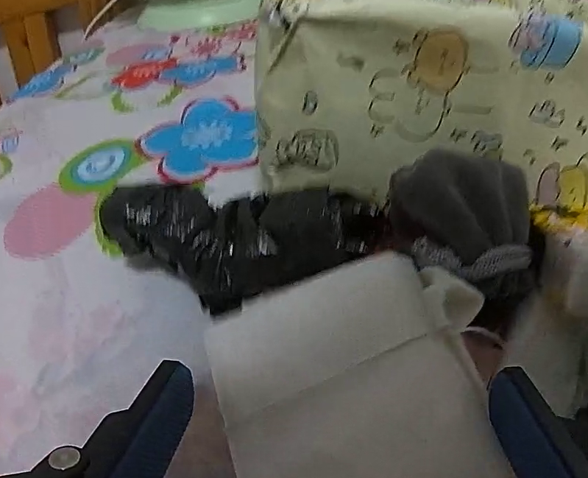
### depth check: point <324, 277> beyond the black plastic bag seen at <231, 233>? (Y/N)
N

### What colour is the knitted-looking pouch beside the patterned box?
Grey

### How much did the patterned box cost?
The photo doesn't show what the box cost, so I can't tell.

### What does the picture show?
A gripper's dark fingers are around a white object on a flower-patterned cloth, with a crumpled black plastic item, a soft pouch and a box with printed drawings behind it.

